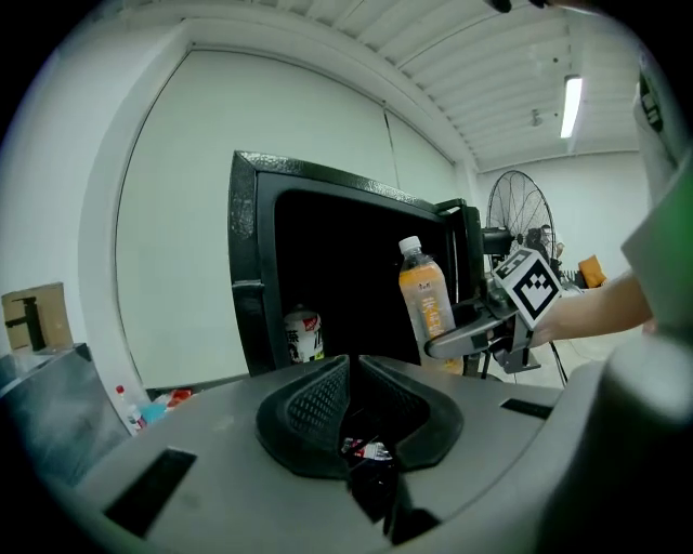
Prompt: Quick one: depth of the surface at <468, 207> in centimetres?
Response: 26.3 centimetres, roughly.

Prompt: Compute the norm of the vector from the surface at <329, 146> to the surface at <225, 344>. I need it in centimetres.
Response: 122.1 centimetres or so.

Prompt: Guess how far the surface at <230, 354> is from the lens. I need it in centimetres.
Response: Close to 60.7 centimetres.

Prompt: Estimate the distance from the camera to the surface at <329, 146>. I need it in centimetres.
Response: About 85.4 centimetres from the camera.

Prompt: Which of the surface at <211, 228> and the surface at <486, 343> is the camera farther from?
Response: The surface at <211, 228> is farther.

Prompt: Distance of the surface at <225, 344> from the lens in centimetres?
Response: Maybe 59.6 centimetres.

